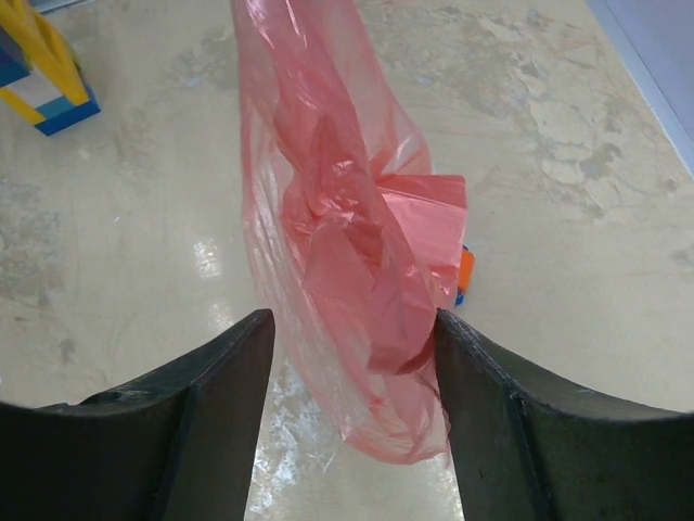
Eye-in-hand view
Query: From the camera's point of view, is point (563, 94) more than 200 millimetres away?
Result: yes
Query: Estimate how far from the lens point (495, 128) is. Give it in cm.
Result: 44.1 centimetres
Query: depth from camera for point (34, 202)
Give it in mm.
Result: 445 millimetres
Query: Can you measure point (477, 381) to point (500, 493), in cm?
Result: 2.2 centimetres
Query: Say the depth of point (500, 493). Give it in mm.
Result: 81 millimetres
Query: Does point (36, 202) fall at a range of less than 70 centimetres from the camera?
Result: yes
